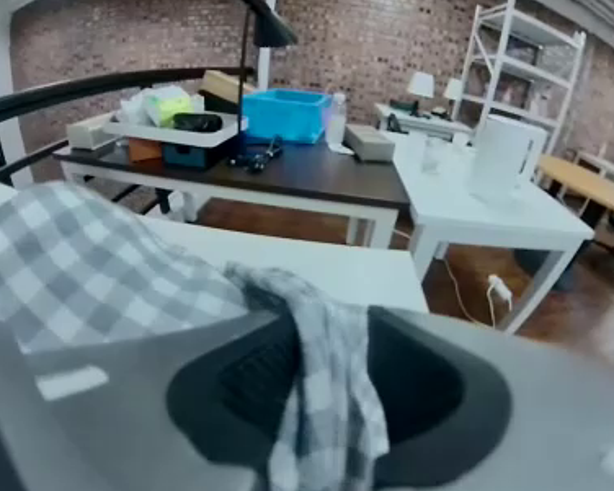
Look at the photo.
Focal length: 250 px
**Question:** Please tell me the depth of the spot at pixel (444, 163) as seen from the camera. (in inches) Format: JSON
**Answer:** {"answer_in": 30.2}

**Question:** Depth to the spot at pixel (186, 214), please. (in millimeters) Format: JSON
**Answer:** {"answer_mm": 1650}

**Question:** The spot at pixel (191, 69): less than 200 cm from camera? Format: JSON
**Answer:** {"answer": true}

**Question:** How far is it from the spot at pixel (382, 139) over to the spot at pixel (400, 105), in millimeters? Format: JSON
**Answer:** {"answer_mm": 1475}

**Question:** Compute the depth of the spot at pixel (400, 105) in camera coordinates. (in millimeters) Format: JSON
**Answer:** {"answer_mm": 1801}

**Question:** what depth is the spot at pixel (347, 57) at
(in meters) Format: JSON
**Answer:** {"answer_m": 1.993}

